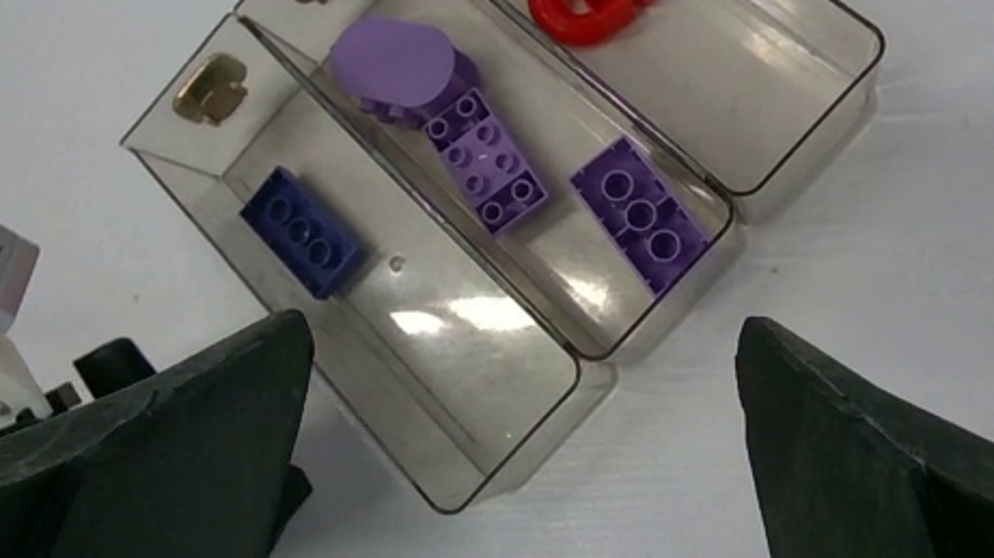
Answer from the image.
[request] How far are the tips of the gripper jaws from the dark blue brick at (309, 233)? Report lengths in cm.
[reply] 27.2
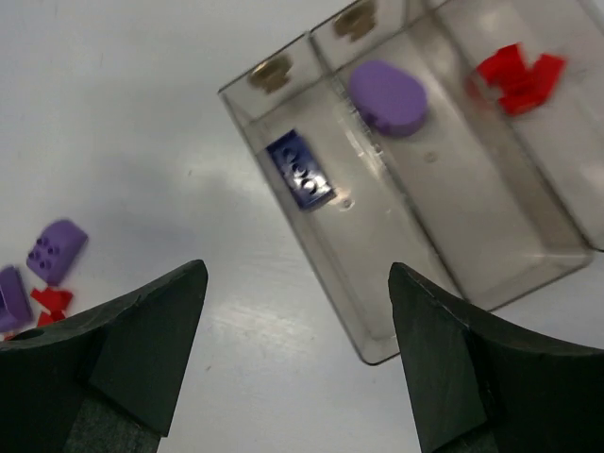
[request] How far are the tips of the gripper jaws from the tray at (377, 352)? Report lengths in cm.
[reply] 15.1
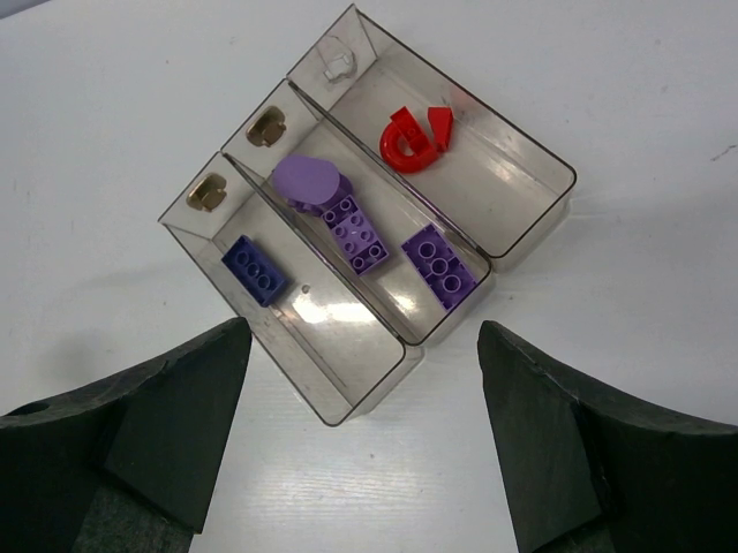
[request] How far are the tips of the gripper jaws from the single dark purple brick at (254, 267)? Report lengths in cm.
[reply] 27.4
